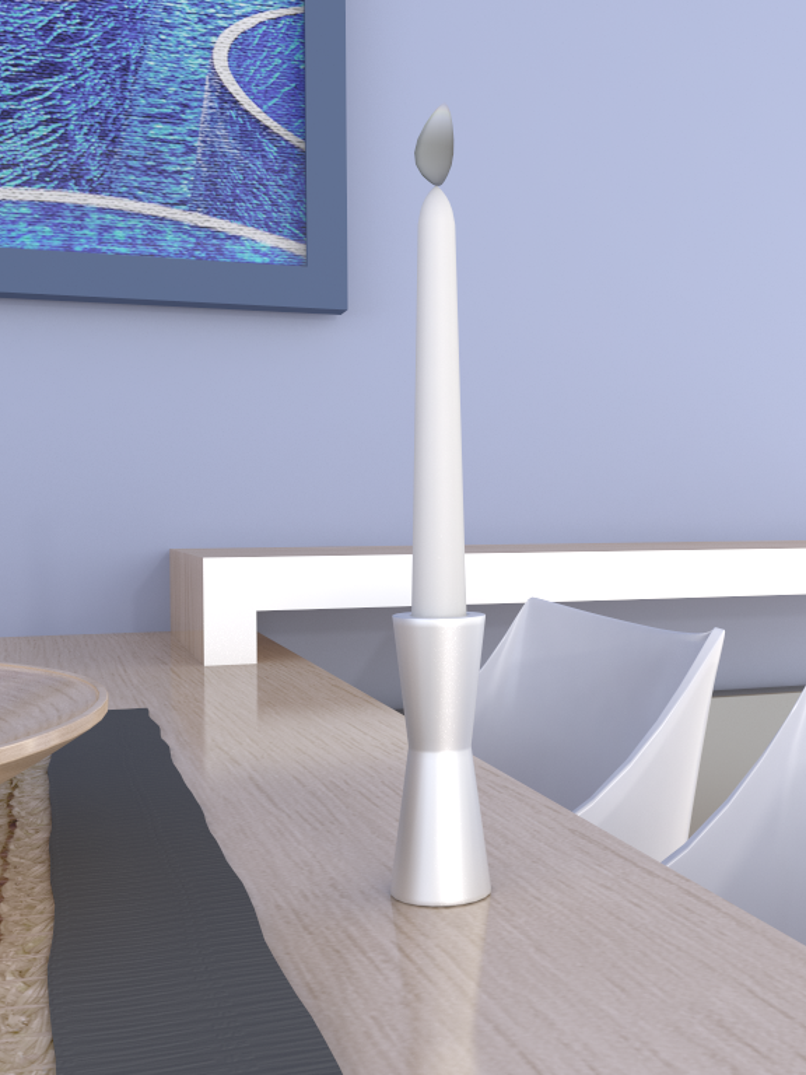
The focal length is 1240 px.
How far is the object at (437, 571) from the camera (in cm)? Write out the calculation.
Endpoints: (442, 106), (442, 906)
True size ≈ 35.3 cm
Size in the image = 906 − 106 = 800 px
Depth = focal length × true size ÷ size in the image = 1240 × 35.3 ÷ 800 = 54.7 cm
